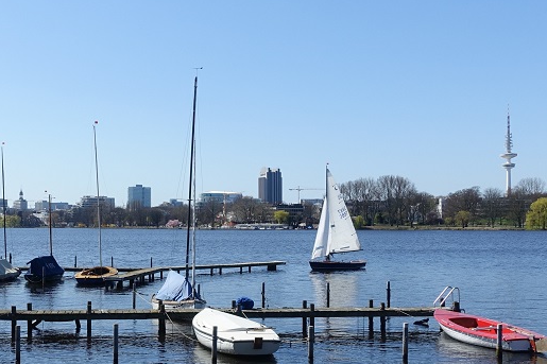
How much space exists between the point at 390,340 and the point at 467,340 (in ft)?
12.7

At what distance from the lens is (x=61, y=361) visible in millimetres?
33048

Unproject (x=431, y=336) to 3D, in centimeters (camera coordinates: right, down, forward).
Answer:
(750, 753, 4181)

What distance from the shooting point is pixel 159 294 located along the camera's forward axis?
45098 millimetres

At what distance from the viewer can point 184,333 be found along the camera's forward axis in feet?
134

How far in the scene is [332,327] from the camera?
1767 inches

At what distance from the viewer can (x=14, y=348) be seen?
35266 millimetres

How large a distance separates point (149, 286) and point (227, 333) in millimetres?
37398

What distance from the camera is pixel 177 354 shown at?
35317 millimetres

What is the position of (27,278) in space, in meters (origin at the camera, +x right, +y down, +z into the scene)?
(-22.03, 8.67, 72.29)

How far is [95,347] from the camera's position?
36.6m

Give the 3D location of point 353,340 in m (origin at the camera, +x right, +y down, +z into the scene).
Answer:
(3.73, 7.63, 40.97)

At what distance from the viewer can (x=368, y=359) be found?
35.6 meters

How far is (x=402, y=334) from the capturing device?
139 feet
